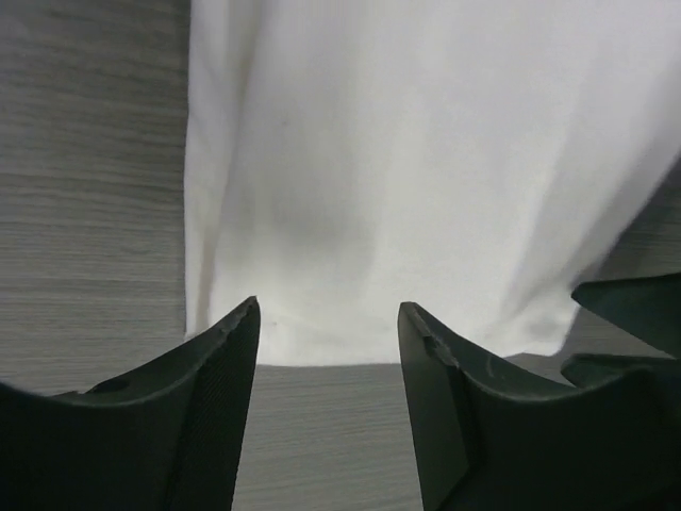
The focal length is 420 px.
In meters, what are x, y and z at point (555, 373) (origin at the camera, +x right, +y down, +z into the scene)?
(0.168, 0.091, 0.326)

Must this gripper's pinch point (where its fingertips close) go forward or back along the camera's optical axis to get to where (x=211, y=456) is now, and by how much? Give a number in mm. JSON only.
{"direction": "back", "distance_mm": 60}

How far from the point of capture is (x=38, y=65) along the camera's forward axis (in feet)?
0.48

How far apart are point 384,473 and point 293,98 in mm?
276

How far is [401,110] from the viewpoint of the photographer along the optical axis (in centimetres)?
17.6

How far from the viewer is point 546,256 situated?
9.16 inches

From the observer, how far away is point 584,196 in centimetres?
22.0

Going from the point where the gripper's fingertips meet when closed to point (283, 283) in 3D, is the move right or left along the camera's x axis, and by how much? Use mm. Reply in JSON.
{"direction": "left", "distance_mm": 23}

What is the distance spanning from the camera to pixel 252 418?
0.819ft

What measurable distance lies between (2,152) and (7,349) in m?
0.09

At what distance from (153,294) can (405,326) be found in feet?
0.41

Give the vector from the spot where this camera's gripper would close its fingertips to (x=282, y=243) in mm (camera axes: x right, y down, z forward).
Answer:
(-23, -25, 36)

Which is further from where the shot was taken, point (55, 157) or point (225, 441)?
point (55, 157)

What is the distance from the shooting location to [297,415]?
260 millimetres

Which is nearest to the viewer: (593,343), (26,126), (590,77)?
(26,126)

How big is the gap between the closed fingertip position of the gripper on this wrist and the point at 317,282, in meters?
0.05

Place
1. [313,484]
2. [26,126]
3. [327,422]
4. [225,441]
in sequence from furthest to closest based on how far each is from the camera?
[313,484], [327,422], [26,126], [225,441]

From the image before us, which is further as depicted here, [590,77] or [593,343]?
[593,343]

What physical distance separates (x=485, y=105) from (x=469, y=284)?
0.09 meters

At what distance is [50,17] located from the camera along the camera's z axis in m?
0.14

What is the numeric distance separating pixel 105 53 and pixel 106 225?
6.7cm

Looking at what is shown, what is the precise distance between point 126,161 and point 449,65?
0.14m

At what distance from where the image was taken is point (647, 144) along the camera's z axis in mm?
216

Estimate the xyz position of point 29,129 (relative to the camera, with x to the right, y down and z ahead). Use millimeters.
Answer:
(-116, -48, 153)

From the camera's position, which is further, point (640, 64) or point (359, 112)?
point (640, 64)

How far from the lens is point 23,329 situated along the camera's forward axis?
0.18 meters

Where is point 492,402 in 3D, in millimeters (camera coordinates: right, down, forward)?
(24, 23, 65)
